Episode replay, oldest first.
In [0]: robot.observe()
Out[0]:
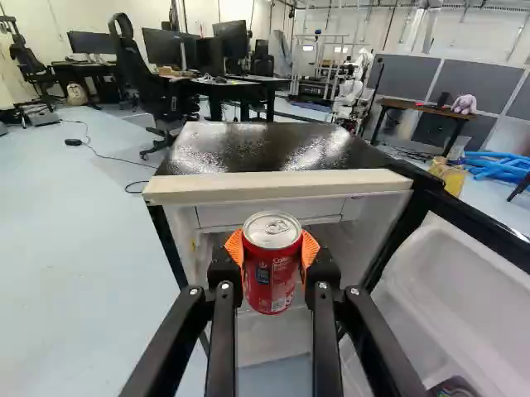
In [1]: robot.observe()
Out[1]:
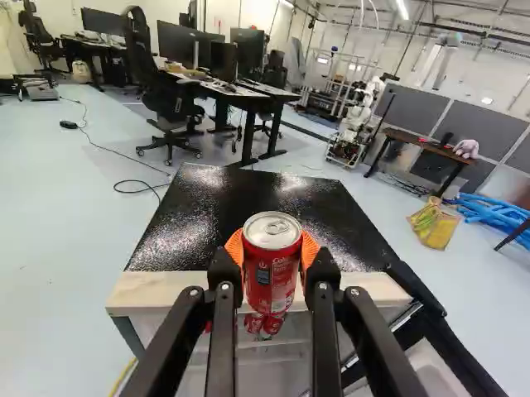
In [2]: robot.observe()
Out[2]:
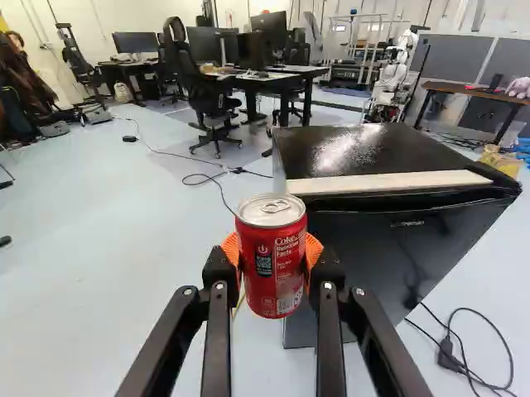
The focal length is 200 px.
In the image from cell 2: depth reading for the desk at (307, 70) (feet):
6.6
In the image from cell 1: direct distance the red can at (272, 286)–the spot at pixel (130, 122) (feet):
11.2
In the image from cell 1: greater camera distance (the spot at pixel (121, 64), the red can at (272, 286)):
spot at pixel (121, 64)
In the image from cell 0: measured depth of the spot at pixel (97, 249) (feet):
3.7
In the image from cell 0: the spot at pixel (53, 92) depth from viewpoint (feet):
13.6
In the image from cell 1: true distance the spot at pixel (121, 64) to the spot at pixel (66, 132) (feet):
9.8
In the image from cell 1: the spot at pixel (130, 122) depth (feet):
8.8
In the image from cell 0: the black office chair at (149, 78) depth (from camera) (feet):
5.5
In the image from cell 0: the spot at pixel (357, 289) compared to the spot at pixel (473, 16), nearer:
spot at pixel (357, 289)
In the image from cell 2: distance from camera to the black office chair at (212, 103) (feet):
6.4
